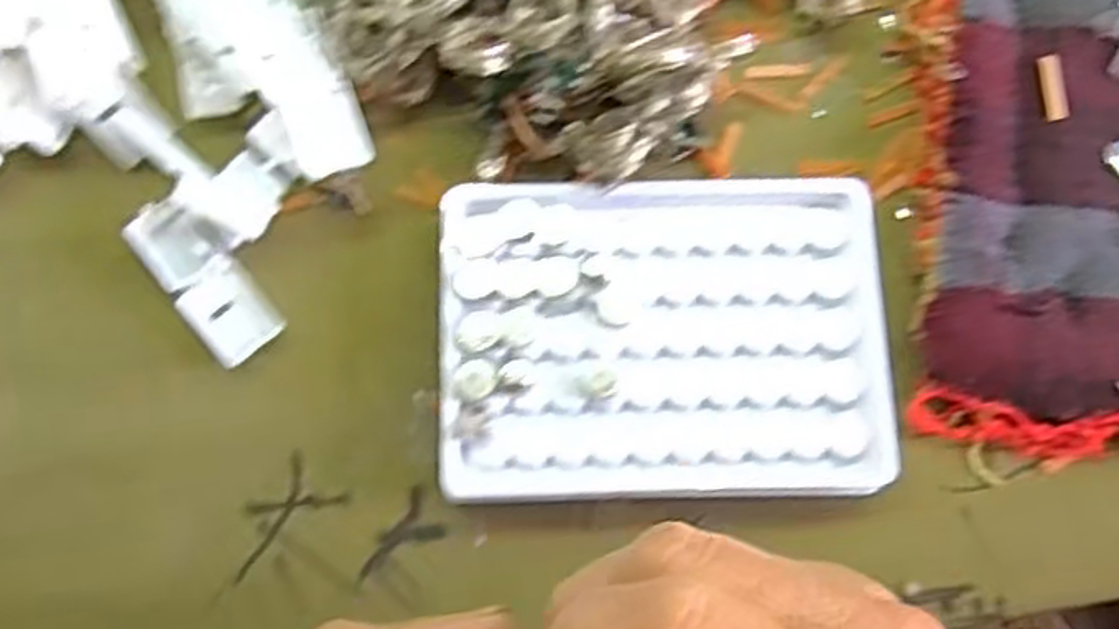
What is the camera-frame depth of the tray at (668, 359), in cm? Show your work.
Edge pixels: (438, 344), (889, 344)
Physical span across the view ~ 13.5 cm
Apparent span = 889 - 438 = 451 px
Focal length ~ 1050 px
Distance from the camera = focal length * physical span / apparent span = 1050 * 13.5 / 451 = 31.4 cm
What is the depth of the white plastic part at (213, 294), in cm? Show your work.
Edge pixels: (150, 202), (258, 350)
Physical span across the view ~ 5.6 cm
Apparent span = sqrt((258 - 150)**2 + (350 - 202)**2) = 183 px
Distance from the camera = focal length * physical span / apparent span = 1050 * 5.6 / 183 = 32.1 cm
